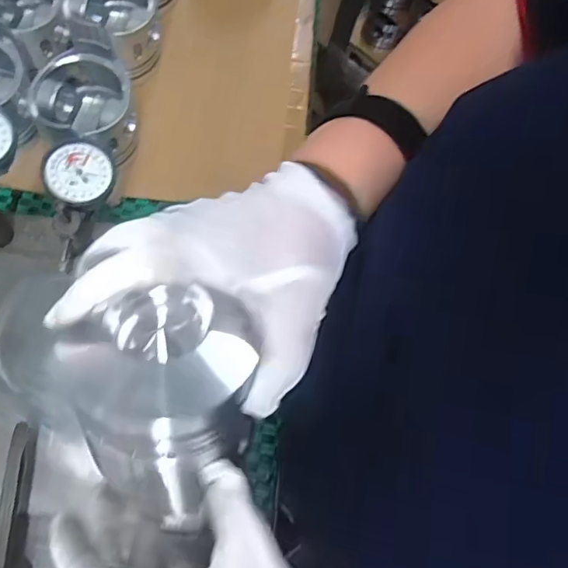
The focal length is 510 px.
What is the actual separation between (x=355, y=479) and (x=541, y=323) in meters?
0.139

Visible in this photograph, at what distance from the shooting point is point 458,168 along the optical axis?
300 millimetres

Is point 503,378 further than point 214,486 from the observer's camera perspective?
Yes

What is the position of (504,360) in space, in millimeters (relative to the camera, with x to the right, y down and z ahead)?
(124, 41, 328)

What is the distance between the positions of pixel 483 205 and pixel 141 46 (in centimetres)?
42.8

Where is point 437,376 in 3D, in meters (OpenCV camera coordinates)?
(0.089, 0.053, 0.335)

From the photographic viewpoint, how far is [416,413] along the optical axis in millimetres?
332

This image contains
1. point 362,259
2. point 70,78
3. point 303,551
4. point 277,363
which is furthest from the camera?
point 70,78

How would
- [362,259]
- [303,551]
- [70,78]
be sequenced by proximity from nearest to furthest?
[303,551] < [362,259] < [70,78]

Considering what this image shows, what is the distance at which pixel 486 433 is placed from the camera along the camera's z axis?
32.4 cm

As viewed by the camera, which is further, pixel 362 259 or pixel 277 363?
pixel 362 259

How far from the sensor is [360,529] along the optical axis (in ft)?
1.009

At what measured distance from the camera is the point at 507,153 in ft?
0.951

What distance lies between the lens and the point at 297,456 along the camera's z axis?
0.324 m

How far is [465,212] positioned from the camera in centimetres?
31.3

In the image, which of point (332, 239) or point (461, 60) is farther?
point (461, 60)

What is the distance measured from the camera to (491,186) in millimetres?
303

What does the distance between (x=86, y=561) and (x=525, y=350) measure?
10.27 inches

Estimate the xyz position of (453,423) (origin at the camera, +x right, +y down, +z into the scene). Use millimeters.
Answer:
(95, 78, 329)

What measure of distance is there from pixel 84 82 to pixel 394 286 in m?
0.420

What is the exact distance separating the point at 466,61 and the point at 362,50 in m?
1.205

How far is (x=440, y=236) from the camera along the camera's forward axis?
322 millimetres

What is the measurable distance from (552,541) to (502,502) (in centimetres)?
2.6
